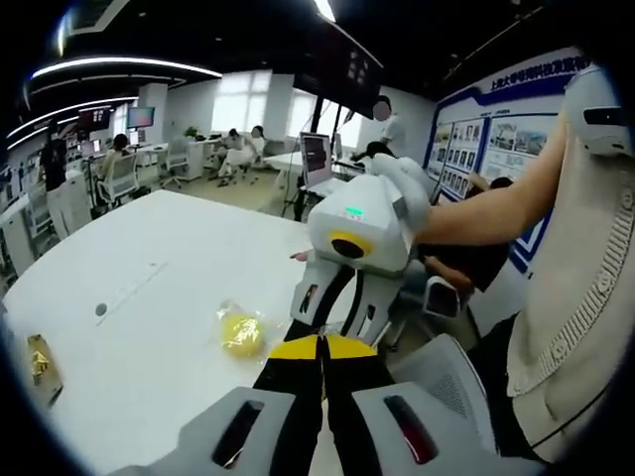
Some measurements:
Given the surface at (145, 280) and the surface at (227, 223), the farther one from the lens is the surface at (227, 223).
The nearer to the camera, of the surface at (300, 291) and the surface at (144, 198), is the surface at (300, 291).
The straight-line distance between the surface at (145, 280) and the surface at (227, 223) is 15.2 inches.
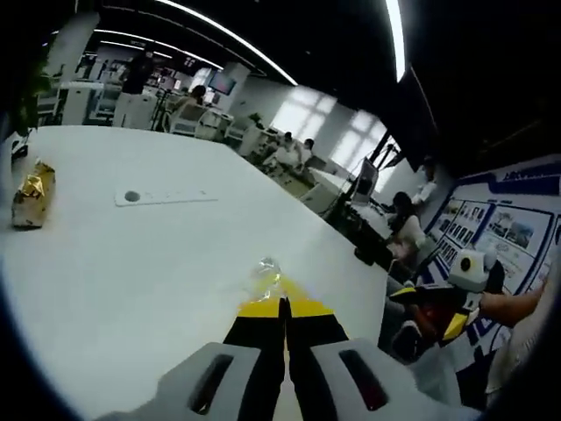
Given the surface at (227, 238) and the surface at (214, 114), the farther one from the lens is the surface at (214, 114).
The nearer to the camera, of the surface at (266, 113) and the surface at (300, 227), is the surface at (300, 227).
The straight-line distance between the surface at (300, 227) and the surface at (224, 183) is 12.0 inches.
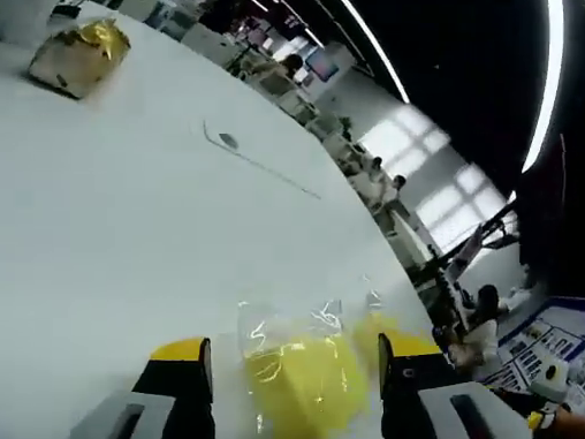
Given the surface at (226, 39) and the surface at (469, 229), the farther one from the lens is the surface at (469, 229).
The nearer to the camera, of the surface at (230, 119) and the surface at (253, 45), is the surface at (230, 119).
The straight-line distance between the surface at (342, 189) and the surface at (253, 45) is 113.7 inches.
